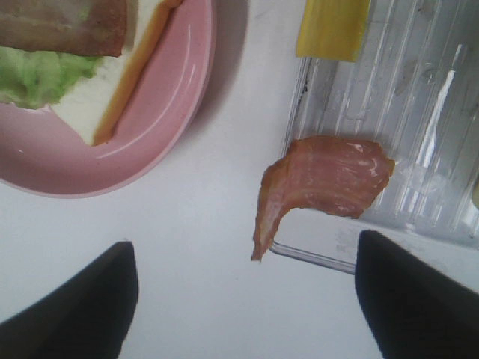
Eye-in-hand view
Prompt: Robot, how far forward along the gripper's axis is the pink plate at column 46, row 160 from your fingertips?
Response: 139 mm.

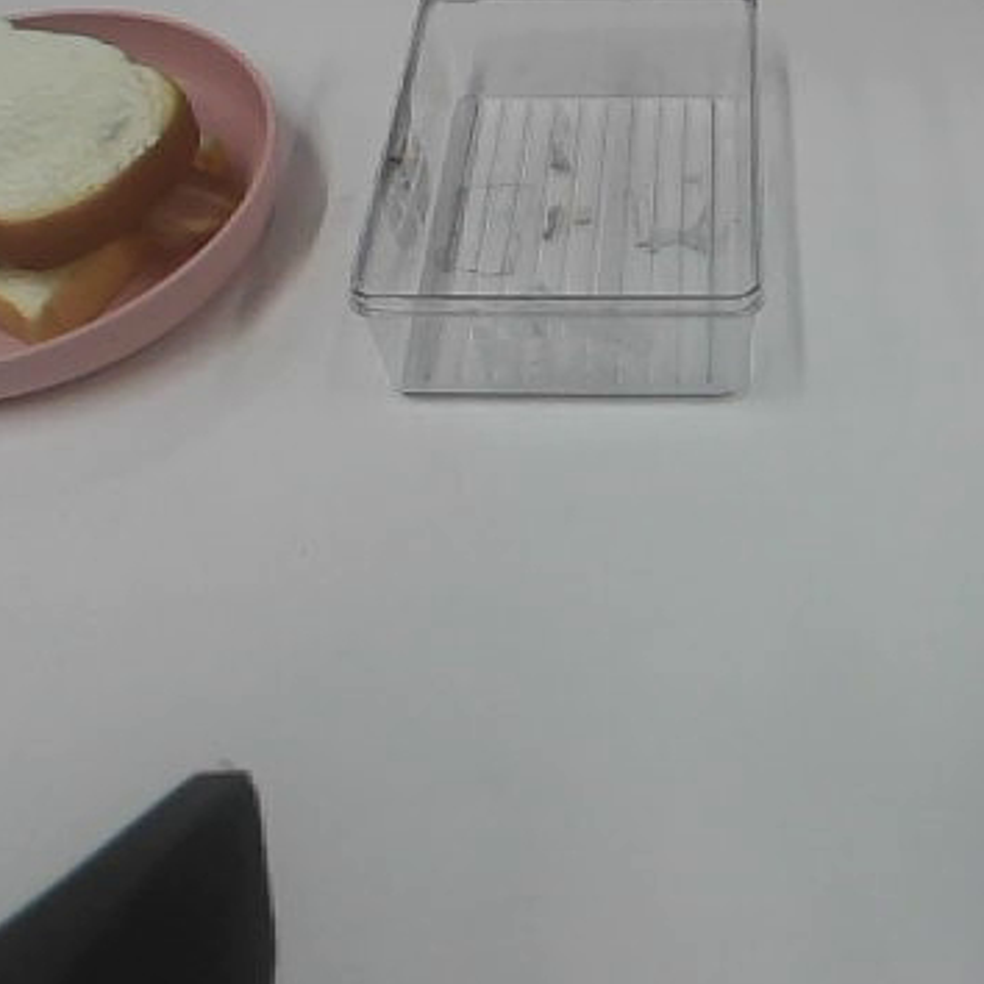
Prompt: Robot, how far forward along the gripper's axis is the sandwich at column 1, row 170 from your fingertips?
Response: 384 mm.

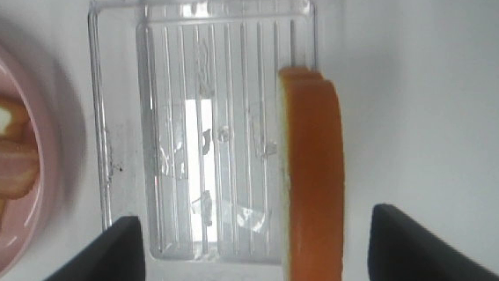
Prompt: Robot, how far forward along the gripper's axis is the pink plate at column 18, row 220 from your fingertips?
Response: 186 mm.

